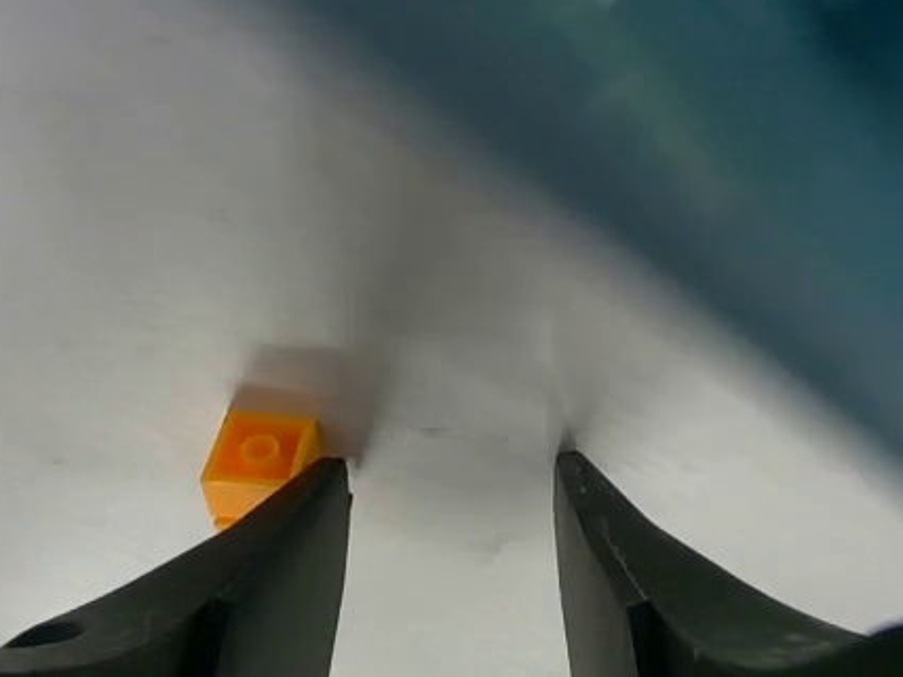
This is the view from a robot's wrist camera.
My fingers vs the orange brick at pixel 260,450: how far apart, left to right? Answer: That's 1.3 inches to the left.
